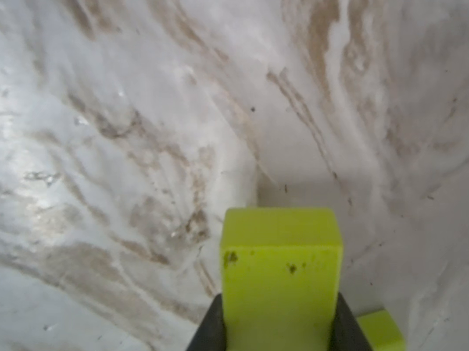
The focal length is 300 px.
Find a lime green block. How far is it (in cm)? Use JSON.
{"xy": [281, 246], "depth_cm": 7.0}
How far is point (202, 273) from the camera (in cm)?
10.3
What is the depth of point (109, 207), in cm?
8.9
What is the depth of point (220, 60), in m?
0.08
